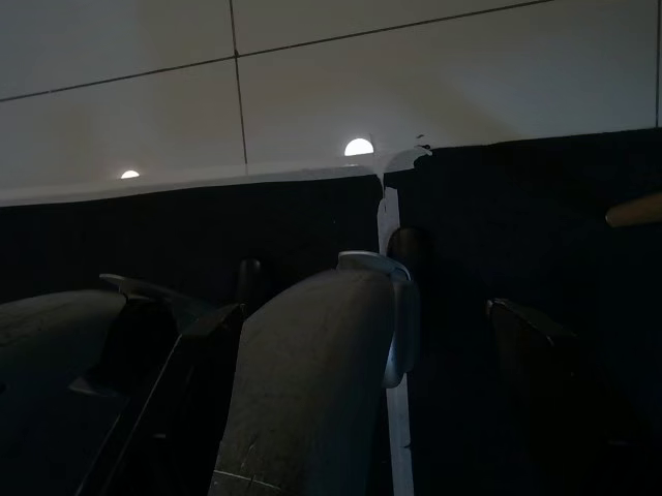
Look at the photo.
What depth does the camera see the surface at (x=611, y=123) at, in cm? 56.1 centimetres
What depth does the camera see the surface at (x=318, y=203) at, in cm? 66.0 centimetres
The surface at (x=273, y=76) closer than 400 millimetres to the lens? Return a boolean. false
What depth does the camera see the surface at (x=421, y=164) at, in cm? 61.8 centimetres
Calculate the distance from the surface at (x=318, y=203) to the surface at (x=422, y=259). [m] 0.183 metres
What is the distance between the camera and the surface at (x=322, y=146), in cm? 65.1 centimetres
